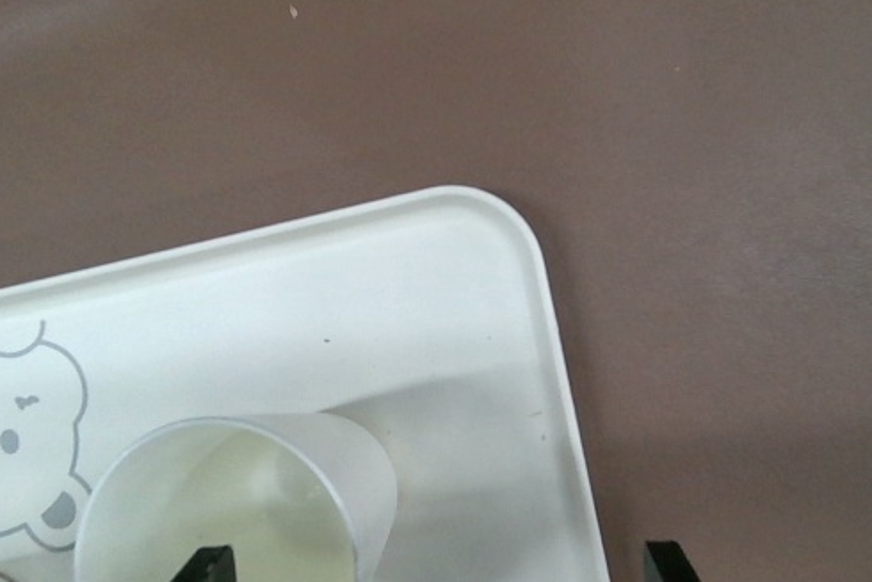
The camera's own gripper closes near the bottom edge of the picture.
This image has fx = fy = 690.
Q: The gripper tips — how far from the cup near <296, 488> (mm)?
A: 106mm.
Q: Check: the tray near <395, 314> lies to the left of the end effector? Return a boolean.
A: True
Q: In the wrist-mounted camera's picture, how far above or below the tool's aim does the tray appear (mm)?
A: Up: 45mm.
